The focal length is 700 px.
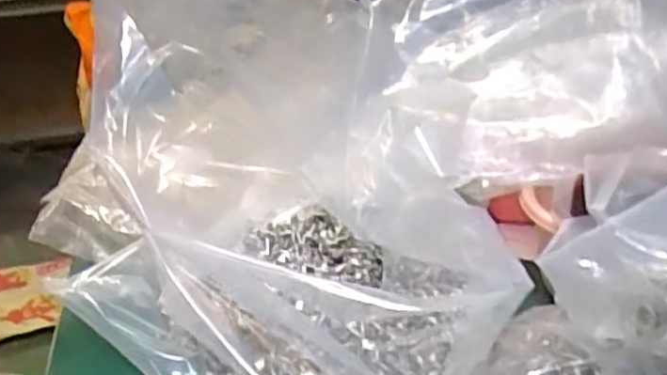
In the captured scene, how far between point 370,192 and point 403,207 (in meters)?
0.05

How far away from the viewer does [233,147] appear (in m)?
0.93

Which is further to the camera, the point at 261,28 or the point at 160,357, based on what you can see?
the point at 261,28

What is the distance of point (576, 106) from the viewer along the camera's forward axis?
488mm

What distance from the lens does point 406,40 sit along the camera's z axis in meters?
0.56

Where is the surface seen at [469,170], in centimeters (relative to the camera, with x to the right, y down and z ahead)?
(9.4, -1.1, 50.1)

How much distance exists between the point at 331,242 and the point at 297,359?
0.13 m

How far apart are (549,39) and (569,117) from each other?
62 mm

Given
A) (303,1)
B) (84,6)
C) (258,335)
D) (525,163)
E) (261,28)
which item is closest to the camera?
(258,335)

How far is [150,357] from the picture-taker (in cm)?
45.8

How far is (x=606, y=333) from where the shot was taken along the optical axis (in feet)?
1.20

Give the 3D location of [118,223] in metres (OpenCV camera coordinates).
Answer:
(-0.187, 0.031, 0.594)

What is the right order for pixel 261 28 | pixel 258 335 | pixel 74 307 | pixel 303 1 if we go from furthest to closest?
pixel 261 28 > pixel 303 1 > pixel 74 307 > pixel 258 335

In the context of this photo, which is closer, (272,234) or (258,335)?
(258,335)

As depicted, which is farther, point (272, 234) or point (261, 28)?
point (261, 28)

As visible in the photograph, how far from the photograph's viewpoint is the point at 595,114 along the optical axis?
1.642ft

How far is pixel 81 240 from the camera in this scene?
613 mm

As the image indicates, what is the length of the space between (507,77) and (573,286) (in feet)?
0.69

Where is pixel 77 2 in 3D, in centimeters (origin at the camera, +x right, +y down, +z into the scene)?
(-49.7, -36.0, 134.2)

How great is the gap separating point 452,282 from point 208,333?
0.517 feet

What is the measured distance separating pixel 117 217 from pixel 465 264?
33.0 cm

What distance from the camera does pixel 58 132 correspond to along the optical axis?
241.8 cm

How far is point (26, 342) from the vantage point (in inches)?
63.33
